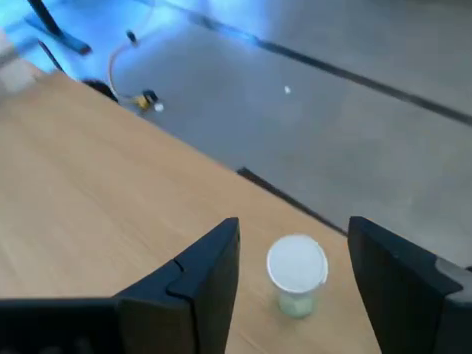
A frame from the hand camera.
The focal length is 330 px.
- I want to point straight at the pale-green white-capped bottle at (296, 272). In my camera view, up or down? Answer in a sentence.
- As shown by the wrist cam, the gripper reaches the pale-green white-capped bottle at (296, 272) in aim by moving down.
- What's the camera's distance to the pale-green white-capped bottle at (296, 272)? Answer in a sentence.
- The depth of the pale-green white-capped bottle at (296, 272) is 14.0 cm.
